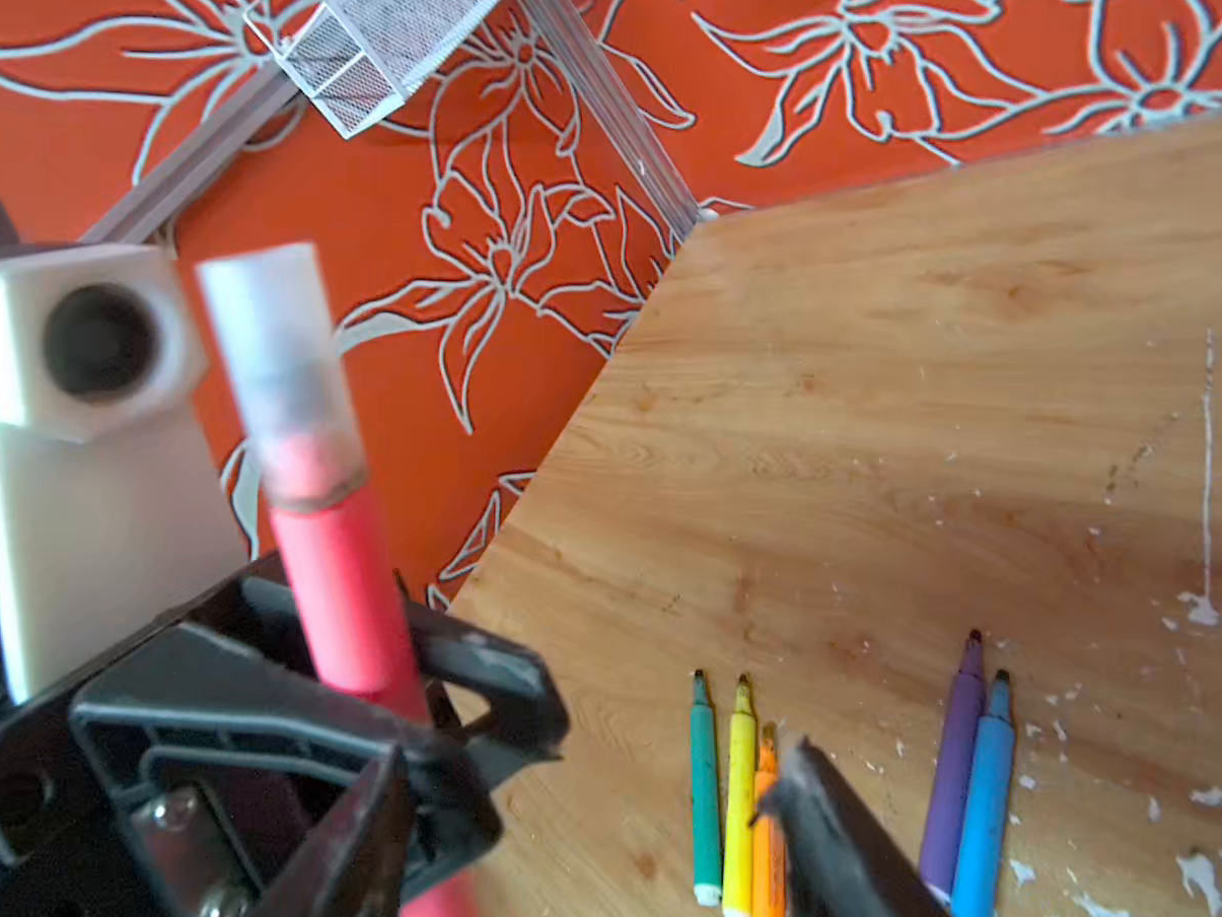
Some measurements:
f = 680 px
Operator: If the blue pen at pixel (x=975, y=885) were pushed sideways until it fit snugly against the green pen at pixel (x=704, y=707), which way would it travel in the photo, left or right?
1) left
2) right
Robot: 1
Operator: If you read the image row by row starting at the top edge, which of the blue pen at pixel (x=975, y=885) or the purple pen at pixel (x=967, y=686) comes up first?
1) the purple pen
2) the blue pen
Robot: 1
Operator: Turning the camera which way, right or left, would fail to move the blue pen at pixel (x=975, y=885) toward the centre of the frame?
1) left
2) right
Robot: 1
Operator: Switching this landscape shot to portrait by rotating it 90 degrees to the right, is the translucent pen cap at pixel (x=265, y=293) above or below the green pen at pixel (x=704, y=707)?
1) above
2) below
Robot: 1
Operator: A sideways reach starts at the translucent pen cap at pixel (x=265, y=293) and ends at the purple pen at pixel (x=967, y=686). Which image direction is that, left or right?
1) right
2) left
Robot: 1
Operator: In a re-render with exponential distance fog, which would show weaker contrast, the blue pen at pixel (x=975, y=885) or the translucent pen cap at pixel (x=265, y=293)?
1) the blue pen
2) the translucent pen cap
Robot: 1
